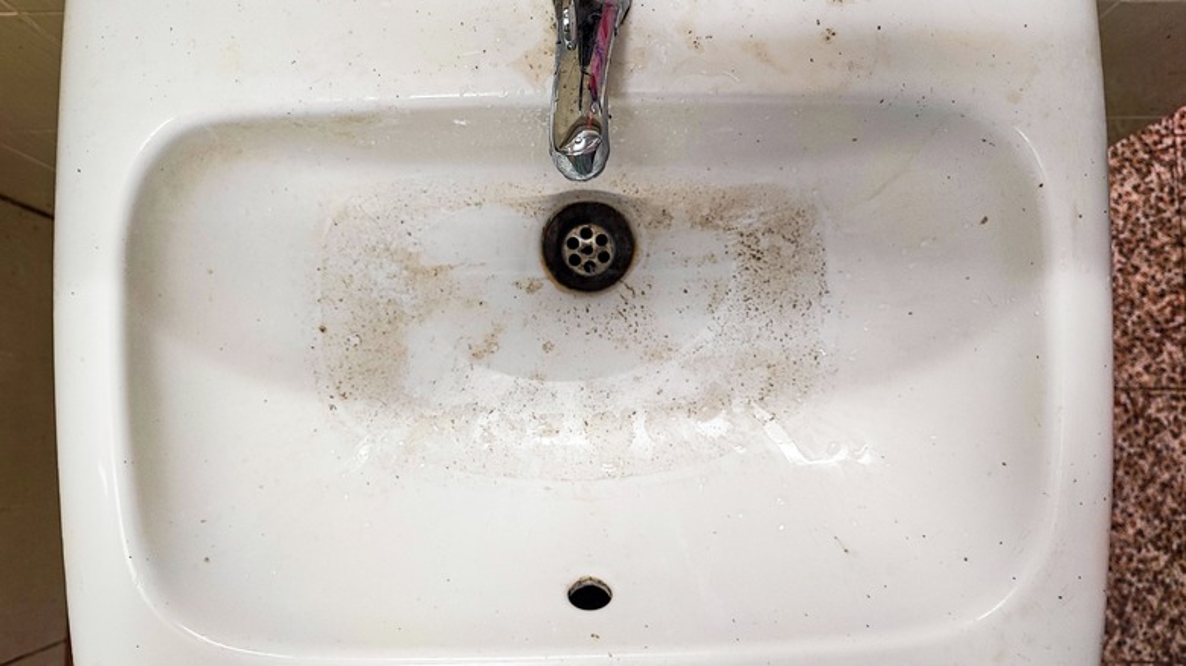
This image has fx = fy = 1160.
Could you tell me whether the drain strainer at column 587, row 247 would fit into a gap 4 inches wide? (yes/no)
Yes.
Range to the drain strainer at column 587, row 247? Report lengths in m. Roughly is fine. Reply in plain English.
From the lens, the drain strainer at column 587, row 247 is about 0.68 meters away.
